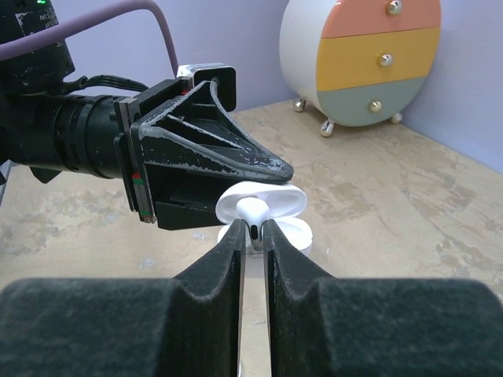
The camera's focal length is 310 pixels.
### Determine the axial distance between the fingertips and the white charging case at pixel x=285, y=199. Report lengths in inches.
0.6 in.

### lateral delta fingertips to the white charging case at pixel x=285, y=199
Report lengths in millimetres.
Right 16 mm.

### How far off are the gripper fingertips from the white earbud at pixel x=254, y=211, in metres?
0.008 m.

